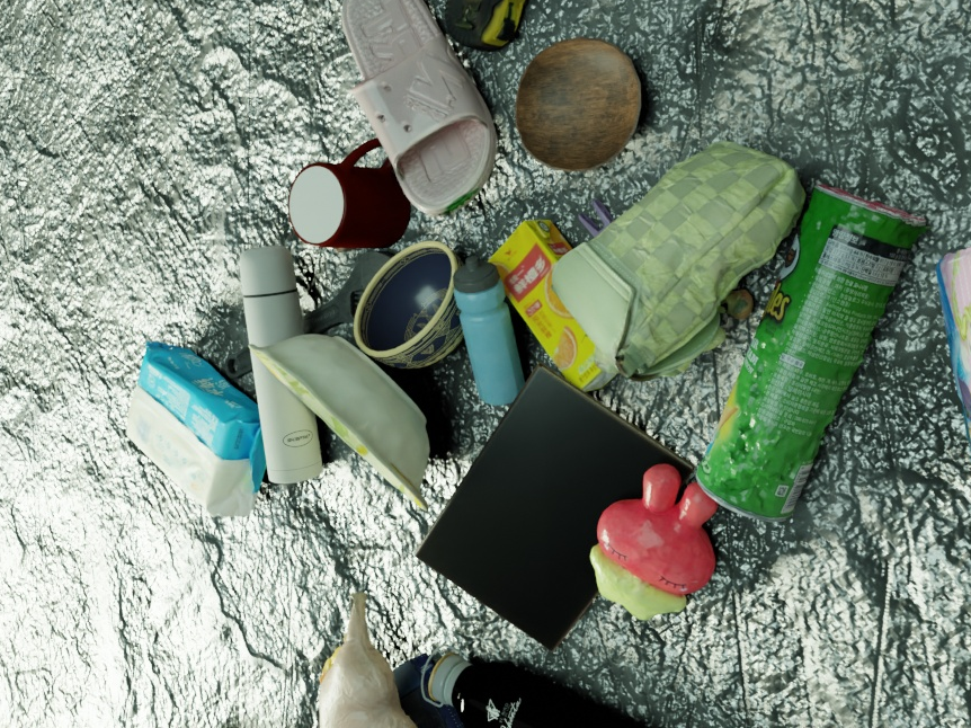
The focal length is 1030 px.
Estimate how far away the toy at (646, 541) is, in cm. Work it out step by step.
Edges: (654, 464), (654, 616)
True span parallel to the image plane ≈ 11.3 cm
Apparent span = 616 - 464 = 152 px
Distance = focal length * true span / apparent span = 1030 * 11.3 / 152 = 76.6 cm
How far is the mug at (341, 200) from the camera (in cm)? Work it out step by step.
Edges: (288, 202), (410, 203)
True span parallel to the image plane ≈ 10.8 cm
Apparent span = sqrt((410 - 288)^2 + (203 - 202)^2) = 122 px
Distance = focal length * true span / apparent span = 1030 * 10.8 / 122 = 91.2 cm
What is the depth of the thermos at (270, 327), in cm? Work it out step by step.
Edges: (266, 247), (296, 483)
True span parallel to the image plane ≈ 22.7 cm
Apparent span = sqrt((296 - 266)^2 + (483 - 247)^2) = 238 px
Distance = focal length * true span / apparent span = 1030 * 22.7 / 238 = 98.2 cm
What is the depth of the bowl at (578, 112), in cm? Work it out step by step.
Edges: (580, 37), (580, 171)
True span parallel to the image plane ≈ 10.4 cm
Apparent span = 171 - 37 = 134 px
Distance = focal length * true span / apparent span = 1030 * 10.4 / 134 = 79.9 cm
